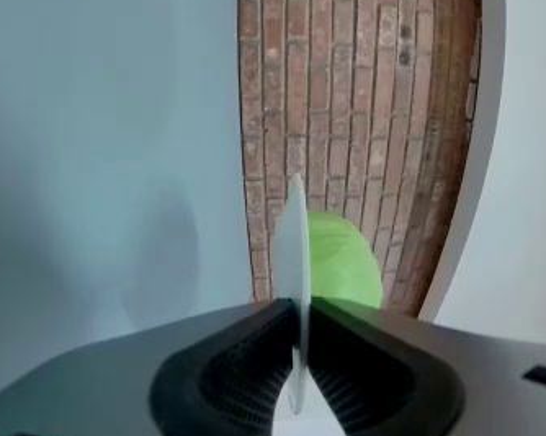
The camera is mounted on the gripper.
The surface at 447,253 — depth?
Approximately 70.6 centimetres

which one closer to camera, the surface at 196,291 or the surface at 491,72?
The surface at 196,291

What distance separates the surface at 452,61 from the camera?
Approximately 48.7 centimetres

